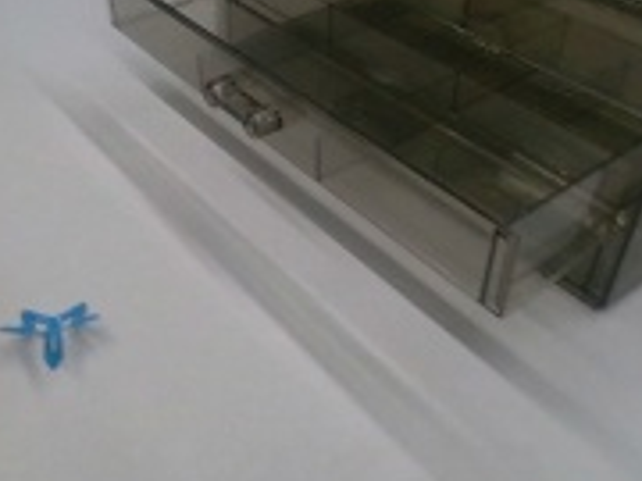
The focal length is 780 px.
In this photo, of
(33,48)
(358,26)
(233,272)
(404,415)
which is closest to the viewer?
(404,415)

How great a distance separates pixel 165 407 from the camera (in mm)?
228

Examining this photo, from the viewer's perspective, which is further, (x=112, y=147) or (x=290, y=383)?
(x=112, y=147)

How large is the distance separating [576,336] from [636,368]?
0.066 ft

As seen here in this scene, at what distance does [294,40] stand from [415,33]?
0.074 metres

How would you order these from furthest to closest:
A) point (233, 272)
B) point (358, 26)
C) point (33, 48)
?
point (33, 48) > point (358, 26) > point (233, 272)

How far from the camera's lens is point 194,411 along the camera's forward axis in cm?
22.8

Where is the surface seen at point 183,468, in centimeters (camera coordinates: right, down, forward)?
(-3.8, 6.3, 21.3)

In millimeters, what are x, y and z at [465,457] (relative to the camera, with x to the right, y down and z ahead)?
(40, 61, 223)

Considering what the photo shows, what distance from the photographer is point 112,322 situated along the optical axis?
0.826 ft

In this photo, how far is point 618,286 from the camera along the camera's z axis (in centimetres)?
26.7

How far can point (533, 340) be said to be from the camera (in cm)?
25.9

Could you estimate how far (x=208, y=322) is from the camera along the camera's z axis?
0.837 feet

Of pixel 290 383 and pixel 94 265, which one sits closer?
pixel 290 383

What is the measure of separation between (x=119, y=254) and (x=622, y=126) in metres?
0.172

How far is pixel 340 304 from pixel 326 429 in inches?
2.02

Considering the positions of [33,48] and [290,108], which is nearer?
[290,108]

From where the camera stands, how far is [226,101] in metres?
0.268

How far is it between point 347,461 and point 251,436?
2.8 cm

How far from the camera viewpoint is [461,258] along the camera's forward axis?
0.215m

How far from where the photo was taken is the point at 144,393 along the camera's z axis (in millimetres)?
231

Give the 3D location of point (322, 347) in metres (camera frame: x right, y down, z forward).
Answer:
(0.000, 0.034, 0.251)
